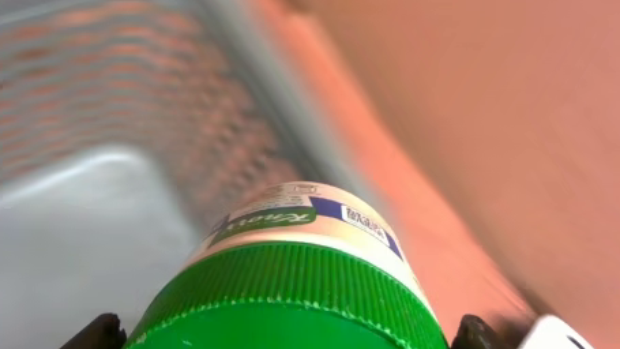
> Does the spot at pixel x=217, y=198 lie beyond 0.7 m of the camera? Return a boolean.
false
